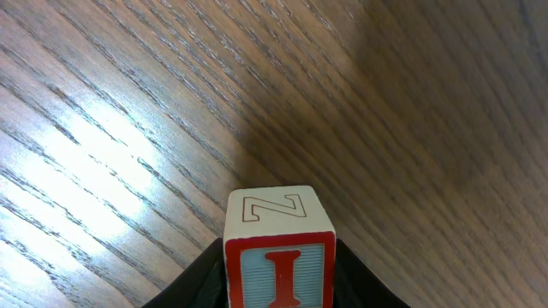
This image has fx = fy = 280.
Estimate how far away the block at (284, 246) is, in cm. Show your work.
Physical size ≈ 3.0 cm
Edge pixels: (223, 246), (335, 246)
Size in the image = 335 − 223 = 112 px
Distance = focal length × physical size ÷ size in the image = 280 × 3.0 ÷ 112 = 7.5 cm
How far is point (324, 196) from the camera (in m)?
0.105
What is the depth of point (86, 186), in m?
0.093
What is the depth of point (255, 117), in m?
0.093
